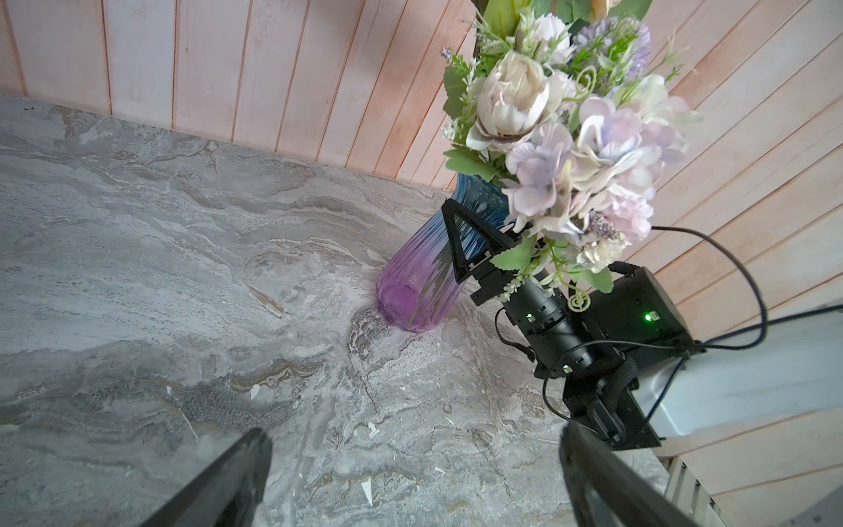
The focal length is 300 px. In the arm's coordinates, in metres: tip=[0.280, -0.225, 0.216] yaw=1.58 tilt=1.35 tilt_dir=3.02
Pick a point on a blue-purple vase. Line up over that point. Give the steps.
Blue-purple vase: pixel (420, 277)
Where the gripper would land: below the image
Error right in the image ≈ 0.081 m
Error up in the image ≈ 0.230 m
Image right, in the arm's axes = (cos(yaw), sin(yaw)) = (cos(1.58), sin(1.58)) = (-0.009, 1.000)
Image up, in the arm's axes = (-sin(yaw), cos(yaw)) = (-1.000, -0.009)
Move = error right × image right + error up × image up = 0.081 × (-0.009, 1.000) + 0.230 × (-1.000, -0.009) = (-0.231, 0.079) m
Goal = tip + move = (0.280, -0.225) + (-0.231, 0.079) = (0.049, -0.146) m
Length of the move = √((-0.231)² + 0.079²) = 0.244 m
Already lined up (within 0.02 m)? 0.244 ≥ 0.02, so no
